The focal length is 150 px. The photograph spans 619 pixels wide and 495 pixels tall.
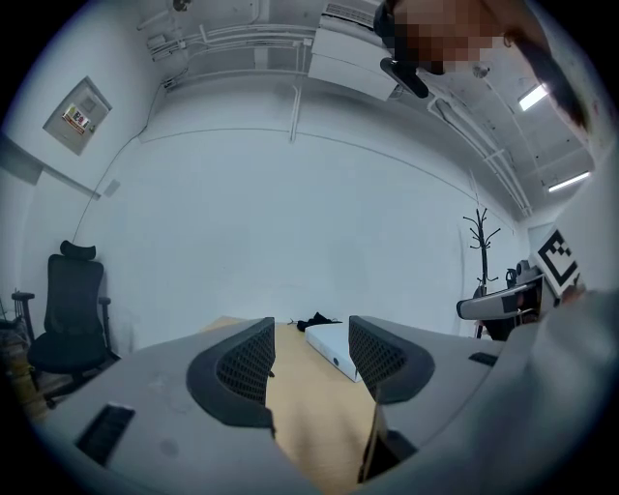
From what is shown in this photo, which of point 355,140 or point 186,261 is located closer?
point 186,261

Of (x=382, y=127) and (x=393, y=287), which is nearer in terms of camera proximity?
(x=393, y=287)

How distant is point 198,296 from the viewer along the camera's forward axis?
0.712m

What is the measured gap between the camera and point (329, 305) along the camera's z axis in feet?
2.742

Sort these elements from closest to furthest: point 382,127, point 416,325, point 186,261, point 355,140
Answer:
1. point 186,261
2. point 416,325
3. point 355,140
4. point 382,127

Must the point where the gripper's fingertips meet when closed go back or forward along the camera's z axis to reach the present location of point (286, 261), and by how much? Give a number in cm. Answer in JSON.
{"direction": "forward", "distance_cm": 72.4}

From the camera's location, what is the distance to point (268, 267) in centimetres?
81.2

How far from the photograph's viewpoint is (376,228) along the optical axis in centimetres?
96.3

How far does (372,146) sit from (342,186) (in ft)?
1.912

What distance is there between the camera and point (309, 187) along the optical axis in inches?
36.47

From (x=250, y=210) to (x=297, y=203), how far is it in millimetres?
291

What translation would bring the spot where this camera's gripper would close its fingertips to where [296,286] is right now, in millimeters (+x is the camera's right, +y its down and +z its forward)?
(-98, 176, 712)

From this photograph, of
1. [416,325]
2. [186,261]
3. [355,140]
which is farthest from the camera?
[355,140]

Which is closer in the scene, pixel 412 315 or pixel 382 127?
pixel 412 315

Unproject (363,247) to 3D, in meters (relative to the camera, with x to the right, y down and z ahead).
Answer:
(0.333, 0.007, 0.924)

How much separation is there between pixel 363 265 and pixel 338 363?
63.3cm

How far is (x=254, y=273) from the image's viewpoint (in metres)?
0.794

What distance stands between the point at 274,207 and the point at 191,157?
81.3cm

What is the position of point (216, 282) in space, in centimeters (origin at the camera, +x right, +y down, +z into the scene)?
(-55.5, 20.8, 74.6)

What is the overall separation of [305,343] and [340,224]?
2.295ft

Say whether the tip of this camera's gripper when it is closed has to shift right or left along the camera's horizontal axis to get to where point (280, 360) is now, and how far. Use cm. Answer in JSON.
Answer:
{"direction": "left", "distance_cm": 11.6}

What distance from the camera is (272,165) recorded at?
910mm

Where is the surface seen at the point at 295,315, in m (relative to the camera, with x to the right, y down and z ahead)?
(-0.096, 0.398, 0.796)

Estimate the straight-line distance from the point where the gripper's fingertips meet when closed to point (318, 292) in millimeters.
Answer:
759

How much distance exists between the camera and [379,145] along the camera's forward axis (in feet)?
3.658

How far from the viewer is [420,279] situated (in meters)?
0.969

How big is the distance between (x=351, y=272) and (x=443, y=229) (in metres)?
1.061
